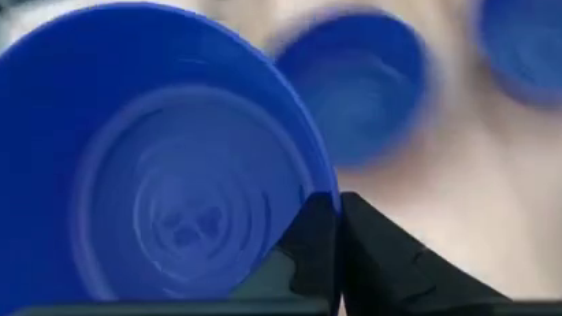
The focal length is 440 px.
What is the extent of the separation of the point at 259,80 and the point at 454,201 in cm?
20.5

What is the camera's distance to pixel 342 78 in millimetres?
332

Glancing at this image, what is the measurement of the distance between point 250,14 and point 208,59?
0.898 ft

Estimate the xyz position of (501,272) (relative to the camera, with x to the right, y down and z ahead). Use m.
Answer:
(0.131, 0.068, 0.259)

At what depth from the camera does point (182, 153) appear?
0.14 metres

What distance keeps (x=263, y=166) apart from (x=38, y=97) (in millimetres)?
68

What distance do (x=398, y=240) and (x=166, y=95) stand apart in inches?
3.58

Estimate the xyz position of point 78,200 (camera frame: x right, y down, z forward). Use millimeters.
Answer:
(-65, 14, 145)

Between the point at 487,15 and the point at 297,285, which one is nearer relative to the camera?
the point at 297,285

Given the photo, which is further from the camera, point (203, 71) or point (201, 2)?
point (201, 2)

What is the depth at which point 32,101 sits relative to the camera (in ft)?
0.42

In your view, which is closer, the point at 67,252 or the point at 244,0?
the point at 67,252

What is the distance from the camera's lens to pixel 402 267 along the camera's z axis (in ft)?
0.22

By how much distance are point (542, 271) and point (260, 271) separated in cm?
24.7

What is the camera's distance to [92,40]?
123mm

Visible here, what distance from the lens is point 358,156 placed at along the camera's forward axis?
29.7 centimetres

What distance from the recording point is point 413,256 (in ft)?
0.23

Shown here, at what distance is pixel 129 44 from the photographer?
0.12 meters

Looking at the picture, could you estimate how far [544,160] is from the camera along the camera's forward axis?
274 mm

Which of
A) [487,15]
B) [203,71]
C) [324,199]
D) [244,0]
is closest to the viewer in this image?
[324,199]

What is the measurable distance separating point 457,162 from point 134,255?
0.724 ft

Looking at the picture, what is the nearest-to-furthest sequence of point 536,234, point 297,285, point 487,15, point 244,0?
point 297,285, point 536,234, point 487,15, point 244,0

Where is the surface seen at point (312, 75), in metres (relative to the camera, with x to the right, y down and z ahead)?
(0.024, -0.063, 0.338)
